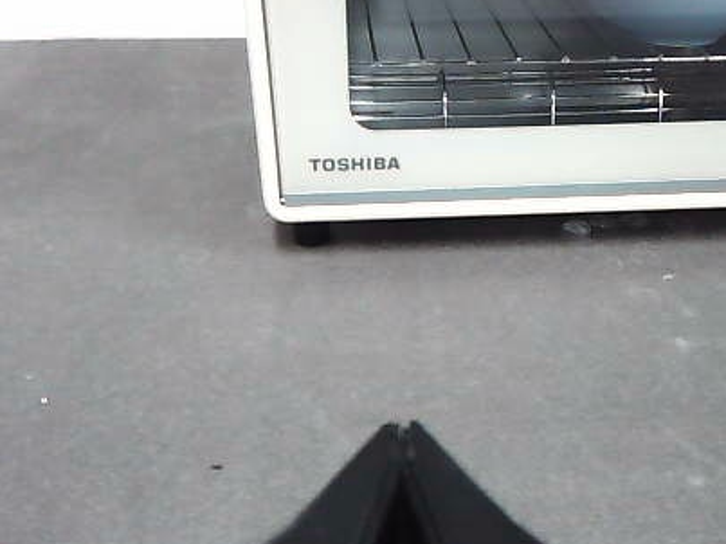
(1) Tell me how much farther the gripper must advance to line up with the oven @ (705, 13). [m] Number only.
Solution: 0.264
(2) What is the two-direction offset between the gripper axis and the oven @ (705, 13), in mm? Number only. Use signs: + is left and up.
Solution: [-129, 57]
